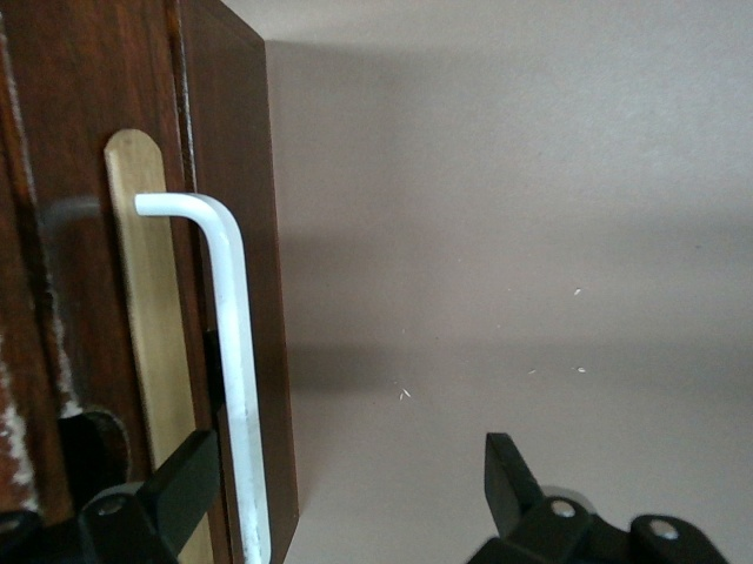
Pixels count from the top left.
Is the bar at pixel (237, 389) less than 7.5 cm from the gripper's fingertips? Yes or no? yes
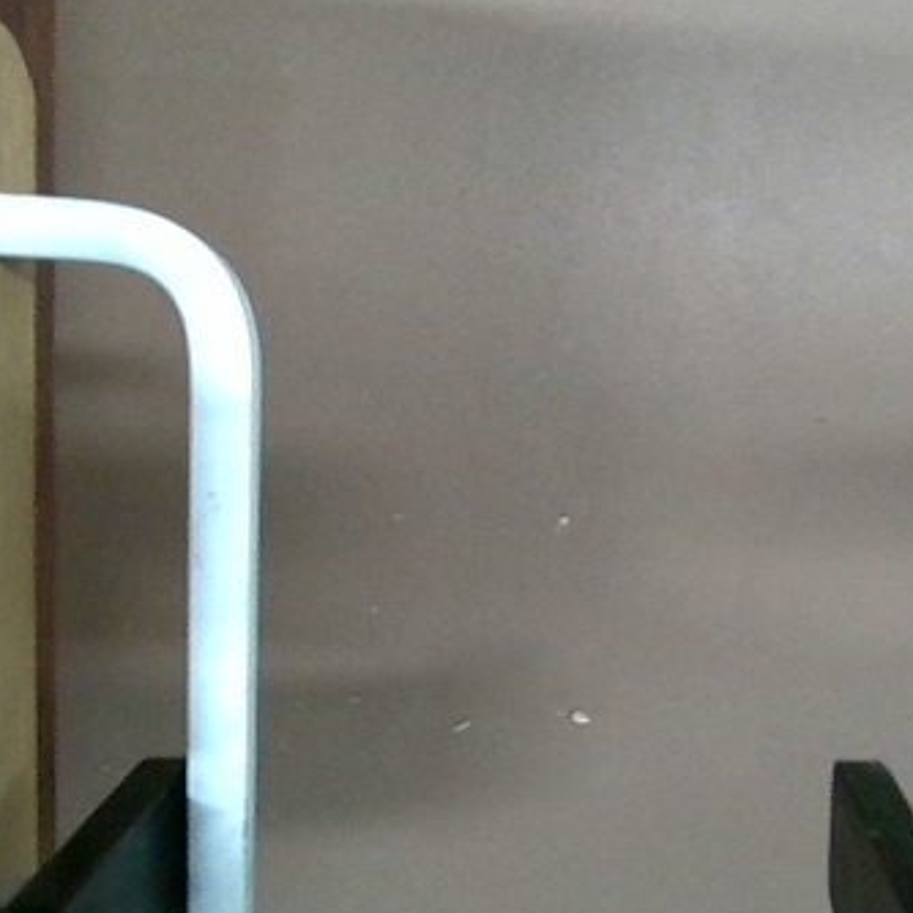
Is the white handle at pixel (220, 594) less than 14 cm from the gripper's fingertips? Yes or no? yes
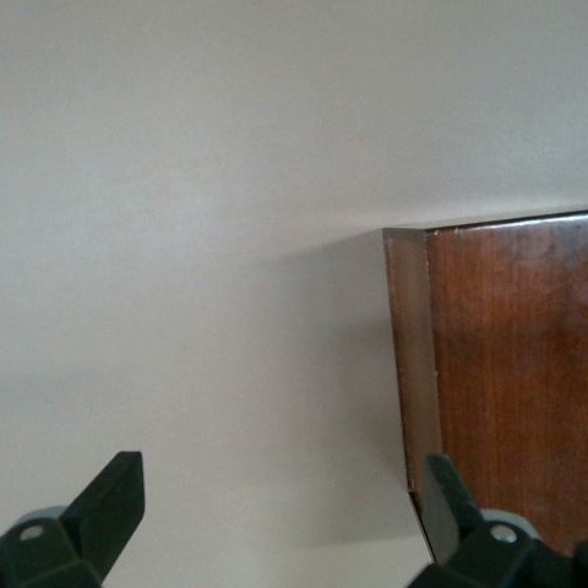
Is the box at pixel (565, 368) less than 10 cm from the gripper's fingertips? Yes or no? no
